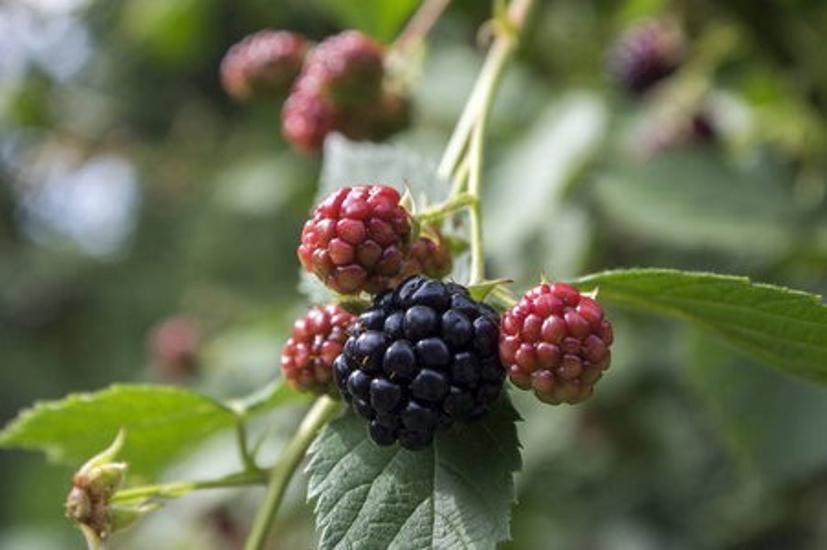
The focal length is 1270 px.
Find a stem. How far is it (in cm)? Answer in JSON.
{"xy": [477, 204], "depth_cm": 16.2}
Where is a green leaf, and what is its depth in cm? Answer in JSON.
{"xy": [703, 204], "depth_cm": 25.3}
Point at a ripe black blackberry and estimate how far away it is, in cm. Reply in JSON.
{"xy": [420, 362], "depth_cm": 14.8}
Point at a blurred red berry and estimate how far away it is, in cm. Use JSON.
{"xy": [263, 65], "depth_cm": 23.1}
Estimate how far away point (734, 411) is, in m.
0.242
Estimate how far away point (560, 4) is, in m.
0.305
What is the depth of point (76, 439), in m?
0.182
